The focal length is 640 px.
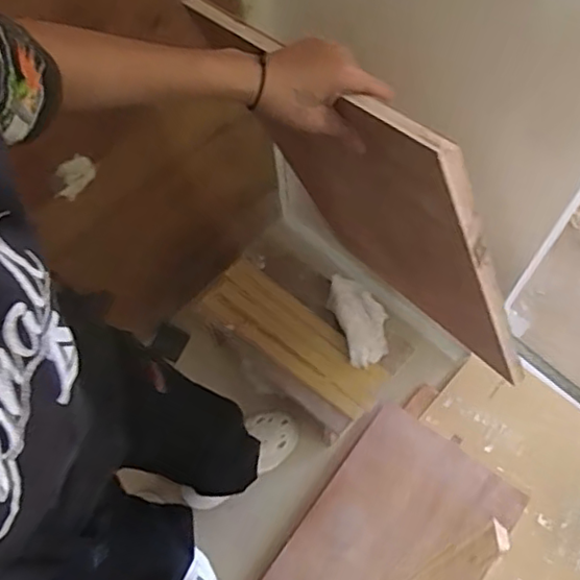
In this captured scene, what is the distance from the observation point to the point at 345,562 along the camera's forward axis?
4.061ft

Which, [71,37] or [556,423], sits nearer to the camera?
[71,37]

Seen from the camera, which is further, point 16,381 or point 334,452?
point 334,452

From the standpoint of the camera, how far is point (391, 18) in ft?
3.288

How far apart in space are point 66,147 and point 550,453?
1.082 meters

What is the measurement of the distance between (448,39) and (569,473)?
868 mm

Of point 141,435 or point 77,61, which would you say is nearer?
point 77,61

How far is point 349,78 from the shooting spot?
52.7 centimetres

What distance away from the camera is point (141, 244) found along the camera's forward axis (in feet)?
4.462

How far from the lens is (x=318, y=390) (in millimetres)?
1243

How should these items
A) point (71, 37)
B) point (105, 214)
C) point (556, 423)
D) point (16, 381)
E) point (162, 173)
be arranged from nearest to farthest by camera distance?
1. point (16, 381)
2. point (71, 37)
3. point (105, 214)
4. point (162, 173)
5. point (556, 423)

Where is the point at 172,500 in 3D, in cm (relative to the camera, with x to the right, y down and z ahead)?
(-23.3, 41.6, 126.7)

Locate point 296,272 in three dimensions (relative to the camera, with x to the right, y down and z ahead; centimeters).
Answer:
(1.4, -3.6, 135.0)

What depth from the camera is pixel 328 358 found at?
127.5 cm

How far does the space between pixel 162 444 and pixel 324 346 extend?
37.3 centimetres

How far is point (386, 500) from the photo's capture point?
1.279m

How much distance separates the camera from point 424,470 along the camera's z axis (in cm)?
130.1

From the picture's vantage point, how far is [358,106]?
53.0 centimetres

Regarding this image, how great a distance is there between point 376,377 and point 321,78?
81.0 centimetres

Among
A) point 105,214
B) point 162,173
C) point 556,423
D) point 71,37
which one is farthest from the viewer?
point 556,423

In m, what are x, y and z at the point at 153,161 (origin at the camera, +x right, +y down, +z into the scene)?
(-0.250, -0.237, 1.173)

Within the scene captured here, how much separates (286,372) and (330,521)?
1.005 ft

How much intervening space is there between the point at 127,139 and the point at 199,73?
1.774 feet
